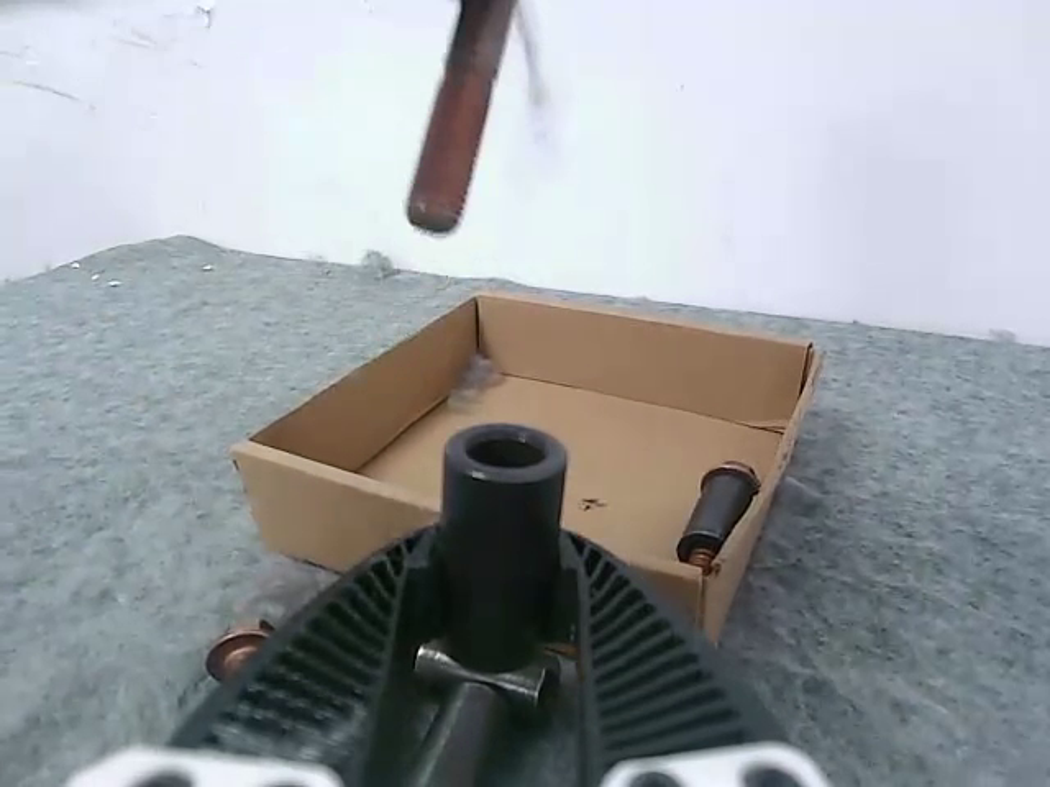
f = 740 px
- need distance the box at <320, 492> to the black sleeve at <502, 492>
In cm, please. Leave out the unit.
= 12.5
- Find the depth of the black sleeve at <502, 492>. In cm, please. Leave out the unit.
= 10.4
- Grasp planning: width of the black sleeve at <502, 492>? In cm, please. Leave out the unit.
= 1.9
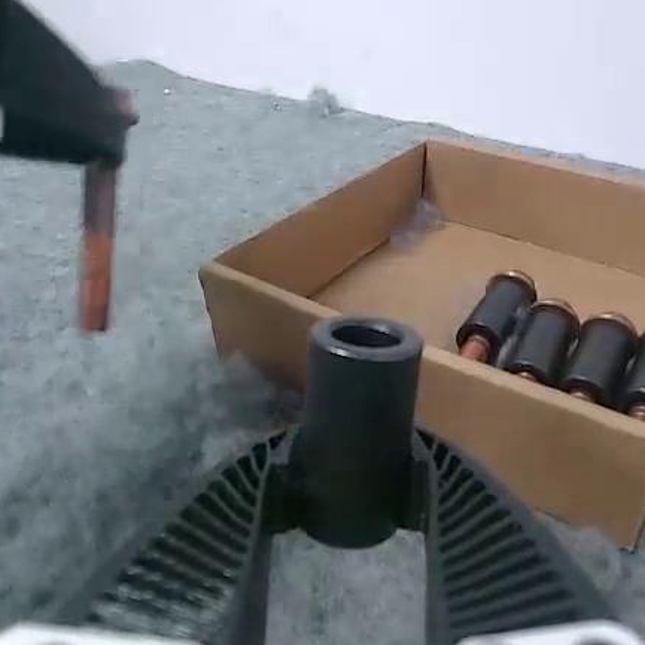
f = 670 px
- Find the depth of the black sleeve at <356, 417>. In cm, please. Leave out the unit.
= 9.9
